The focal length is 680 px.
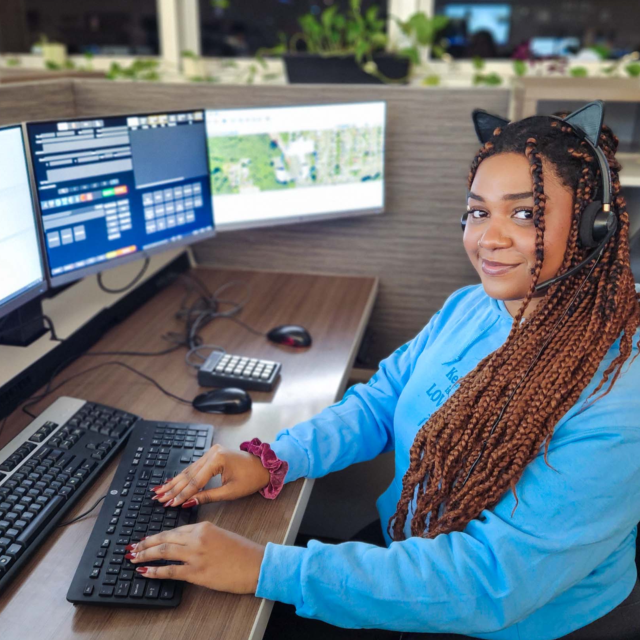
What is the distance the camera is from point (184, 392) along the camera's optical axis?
4.11ft

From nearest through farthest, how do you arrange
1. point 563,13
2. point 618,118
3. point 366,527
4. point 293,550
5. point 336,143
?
point 293,550 < point 366,527 < point 336,143 < point 618,118 < point 563,13

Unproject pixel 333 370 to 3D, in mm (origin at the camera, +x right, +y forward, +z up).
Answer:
(26, 1356, -101)

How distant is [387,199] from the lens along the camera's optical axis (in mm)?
1850

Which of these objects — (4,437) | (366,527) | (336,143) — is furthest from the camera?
(336,143)

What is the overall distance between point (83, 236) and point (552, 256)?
928 mm

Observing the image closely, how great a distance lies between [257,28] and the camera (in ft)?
12.5

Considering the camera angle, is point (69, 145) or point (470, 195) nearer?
point (470, 195)

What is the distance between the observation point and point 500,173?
2.86ft

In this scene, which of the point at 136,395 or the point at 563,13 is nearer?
the point at 136,395

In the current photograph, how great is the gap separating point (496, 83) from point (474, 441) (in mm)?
1684

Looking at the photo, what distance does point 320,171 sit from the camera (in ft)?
5.65

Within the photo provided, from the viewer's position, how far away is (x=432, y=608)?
0.79m

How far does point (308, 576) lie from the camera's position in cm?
80

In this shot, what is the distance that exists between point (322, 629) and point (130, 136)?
102cm

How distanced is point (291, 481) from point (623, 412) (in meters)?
0.48

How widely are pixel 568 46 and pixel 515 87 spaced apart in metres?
2.08

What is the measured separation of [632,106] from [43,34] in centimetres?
341

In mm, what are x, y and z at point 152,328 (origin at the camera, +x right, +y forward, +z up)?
(-382, 1528, -20)

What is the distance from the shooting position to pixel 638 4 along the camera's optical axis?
328 centimetres

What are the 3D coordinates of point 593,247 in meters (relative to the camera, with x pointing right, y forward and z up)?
(0.33, 0.83, 0.09)

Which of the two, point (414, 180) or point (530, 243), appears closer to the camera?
point (530, 243)

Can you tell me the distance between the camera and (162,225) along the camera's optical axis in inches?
60.7
